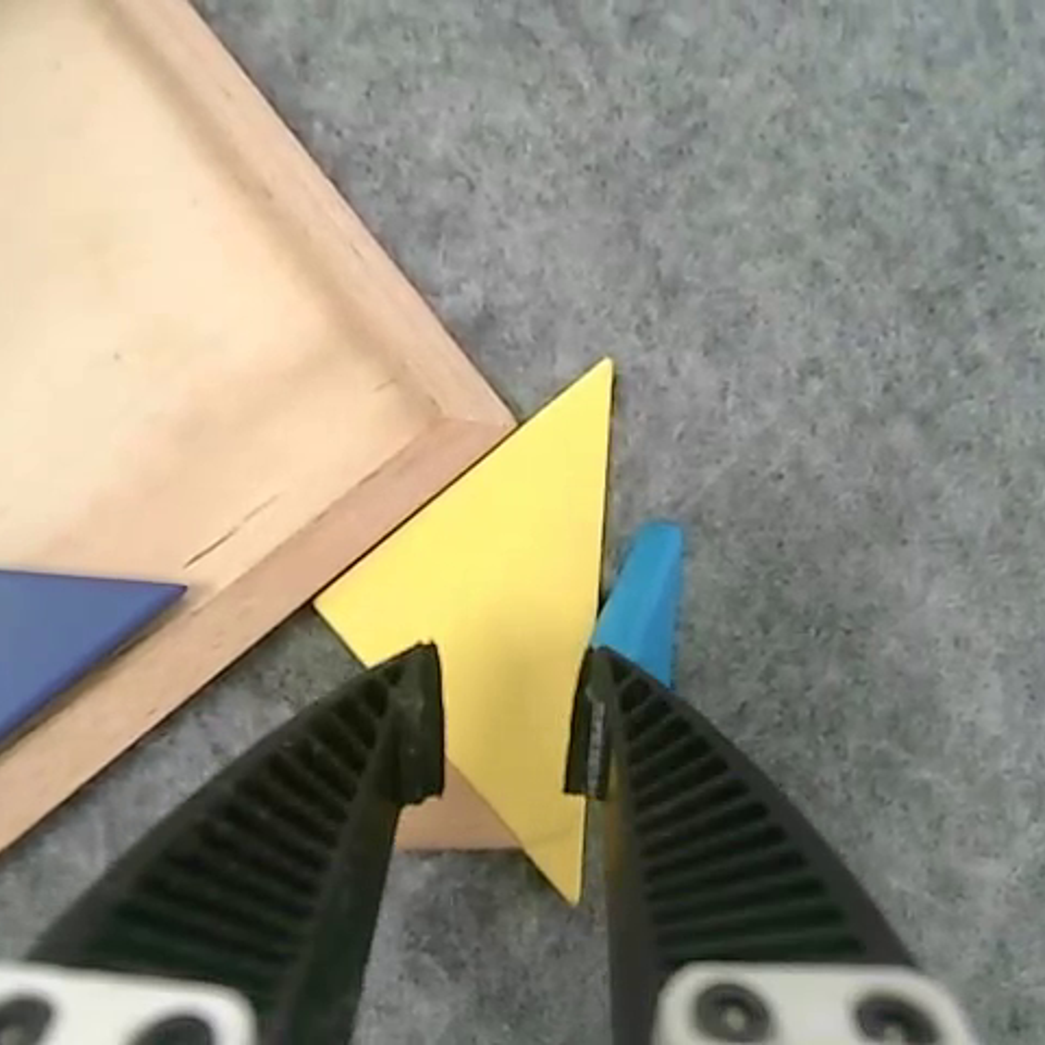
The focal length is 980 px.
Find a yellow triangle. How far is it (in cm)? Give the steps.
Pixel: (512, 567)
Endpoints: (320, 614), (590, 631)
Size in the image = √((590 − 320)² + (631 − 614)²) = 271 px
Real size ≈ 4.7 cm
Depth = focal length × real size ÷ size in the image = 980 × 4.7 ÷ 271 = 17.0 cm
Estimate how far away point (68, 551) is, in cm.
15.5
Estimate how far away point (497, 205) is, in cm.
18.6
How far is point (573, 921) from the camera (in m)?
0.174
